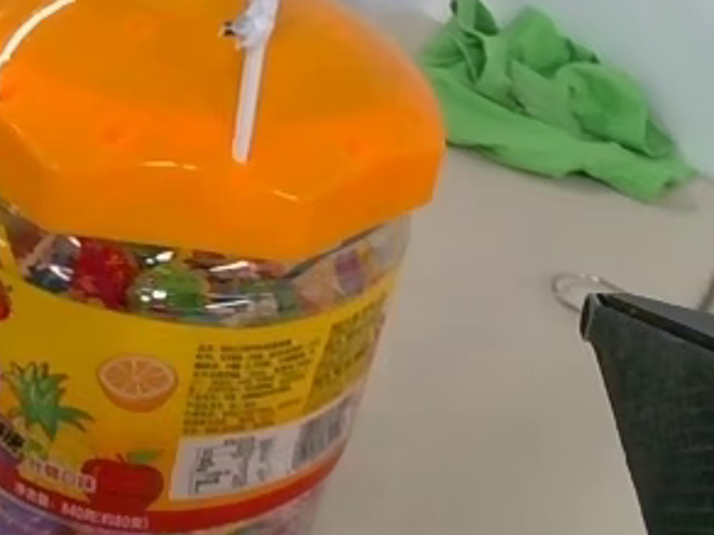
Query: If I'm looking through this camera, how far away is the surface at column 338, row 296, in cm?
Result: 25.2
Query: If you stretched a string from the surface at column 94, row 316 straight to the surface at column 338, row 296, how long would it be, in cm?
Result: 6.3
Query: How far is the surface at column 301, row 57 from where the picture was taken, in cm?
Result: 23.8
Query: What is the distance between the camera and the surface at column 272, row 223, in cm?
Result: 22.1
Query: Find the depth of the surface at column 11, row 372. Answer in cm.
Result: 24.1
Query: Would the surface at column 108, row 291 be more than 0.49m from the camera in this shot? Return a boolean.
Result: false
